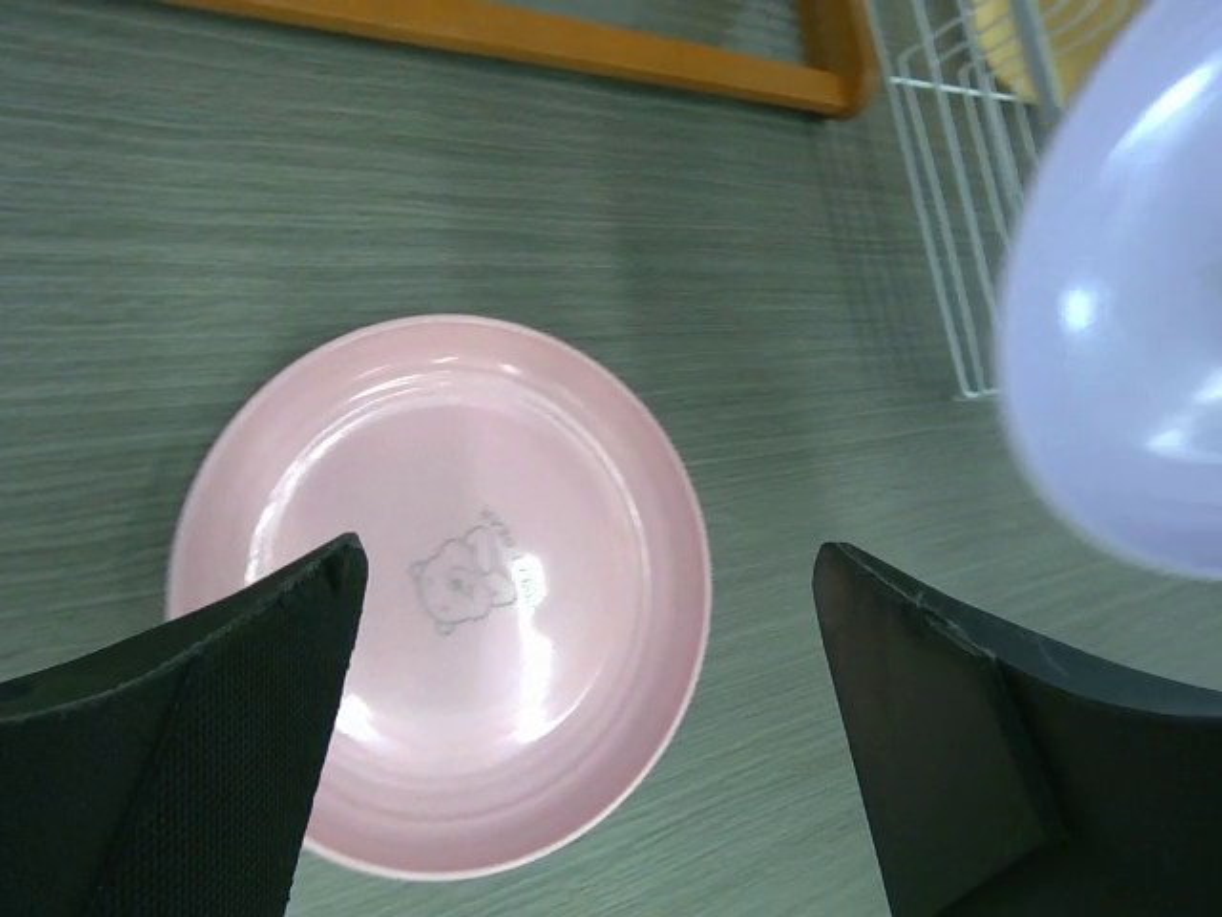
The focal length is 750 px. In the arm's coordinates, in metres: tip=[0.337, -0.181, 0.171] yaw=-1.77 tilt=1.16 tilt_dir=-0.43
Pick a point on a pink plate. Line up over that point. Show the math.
Pink plate: pixel (516, 495)
Going straight down, the gripper lands at: (412, 592)
Gap right in the image: about 0.039 m
Gap up in the image: about 0.039 m
Image right, in the arm's axes = (cos(yaw), sin(yaw)) = (cos(-1.77), sin(-1.77)) = (-0.198, -0.980)
Image up, in the arm's axes = (-sin(yaw), cos(yaw)) = (0.980, -0.198)
Move = gap right * image right + gap up * image up = 0.039 * (-0.198, -0.980) + 0.039 * (0.980, -0.198) = (0.030, -0.046) m
Target = tip + move = (0.337, -0.181) + (0.030, -0.046) = (0.367, -0.227) m
Length of the move = sqrt(0.030^2 + (-0.046)^2) = 0.055 m
Lined up to begin with (within 0.02 m)? 0.055 >= 0.02, so no
